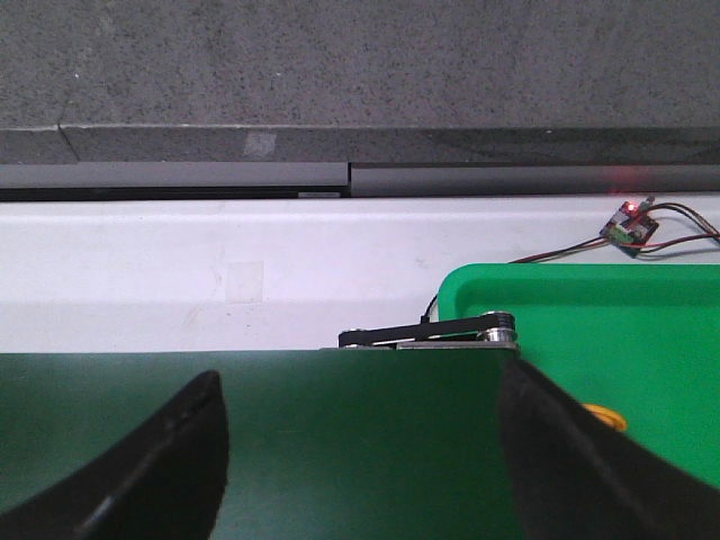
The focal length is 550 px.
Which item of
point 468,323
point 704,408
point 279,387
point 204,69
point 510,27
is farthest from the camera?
point 510,27

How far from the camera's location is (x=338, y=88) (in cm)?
44.8

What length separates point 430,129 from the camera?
427 mm

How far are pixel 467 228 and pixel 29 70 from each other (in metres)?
0.384

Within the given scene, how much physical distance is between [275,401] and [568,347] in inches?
9.02

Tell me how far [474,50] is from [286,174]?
194 mm

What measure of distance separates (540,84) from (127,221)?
36.7 cm

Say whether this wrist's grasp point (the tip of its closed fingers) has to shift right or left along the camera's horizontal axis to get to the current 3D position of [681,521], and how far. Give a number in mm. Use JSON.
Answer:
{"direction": "right", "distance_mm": 32}

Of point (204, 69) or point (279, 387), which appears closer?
point (279, 387)

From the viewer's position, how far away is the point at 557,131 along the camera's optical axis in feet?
1.409

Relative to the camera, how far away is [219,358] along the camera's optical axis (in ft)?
1.133

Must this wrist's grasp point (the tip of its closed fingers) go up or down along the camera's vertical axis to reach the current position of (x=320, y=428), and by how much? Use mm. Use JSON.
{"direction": "down", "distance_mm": 68}

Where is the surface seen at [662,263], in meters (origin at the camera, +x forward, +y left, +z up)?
(0.465, -0.254, -0.006)

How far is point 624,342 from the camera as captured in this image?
425mm

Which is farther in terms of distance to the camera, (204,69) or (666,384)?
(204,69)

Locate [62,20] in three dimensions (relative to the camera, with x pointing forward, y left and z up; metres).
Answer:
(0.486, 0.256, 0.206)

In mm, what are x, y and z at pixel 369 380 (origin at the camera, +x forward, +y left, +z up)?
(340, -8, -76)

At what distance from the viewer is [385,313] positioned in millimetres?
439

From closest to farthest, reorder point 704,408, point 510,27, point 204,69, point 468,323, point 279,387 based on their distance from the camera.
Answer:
point 279,387, point 468,323, point 704,408, point 204,69, point 510,27

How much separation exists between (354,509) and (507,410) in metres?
0.225

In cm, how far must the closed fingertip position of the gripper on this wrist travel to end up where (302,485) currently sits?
21.6

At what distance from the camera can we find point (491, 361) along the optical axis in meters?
0.347

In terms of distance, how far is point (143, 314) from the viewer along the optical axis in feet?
1.422

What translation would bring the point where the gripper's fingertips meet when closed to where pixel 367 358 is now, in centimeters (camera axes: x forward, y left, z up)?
(23.1, -0.4, -3.2)

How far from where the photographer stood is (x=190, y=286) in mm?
450

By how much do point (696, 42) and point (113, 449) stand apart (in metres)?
0.563

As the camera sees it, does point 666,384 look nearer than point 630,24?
Yes
